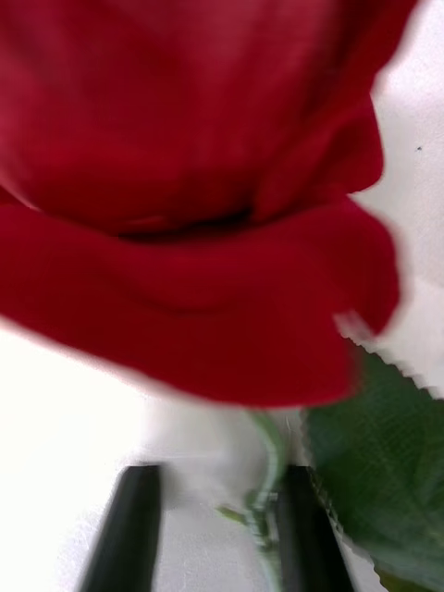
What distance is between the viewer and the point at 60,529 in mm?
114

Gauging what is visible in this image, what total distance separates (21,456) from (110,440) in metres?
0.029

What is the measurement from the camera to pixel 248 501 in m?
0.108

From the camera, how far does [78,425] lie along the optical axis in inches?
4.24

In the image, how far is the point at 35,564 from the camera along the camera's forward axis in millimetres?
116

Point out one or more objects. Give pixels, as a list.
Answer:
- deep-red rose (185, 204)

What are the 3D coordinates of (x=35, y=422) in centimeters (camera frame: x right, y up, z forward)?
(-5.5, -3.8, 10.8)

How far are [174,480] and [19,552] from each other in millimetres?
59

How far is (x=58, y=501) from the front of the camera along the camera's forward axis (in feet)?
0.369

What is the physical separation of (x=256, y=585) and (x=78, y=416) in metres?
0.076

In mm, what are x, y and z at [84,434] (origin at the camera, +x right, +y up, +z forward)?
(-41, -42, 108)

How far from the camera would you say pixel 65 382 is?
105mm

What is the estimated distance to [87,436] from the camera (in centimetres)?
10.8

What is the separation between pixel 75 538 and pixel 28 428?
0.040 m

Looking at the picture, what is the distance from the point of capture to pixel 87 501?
112mm
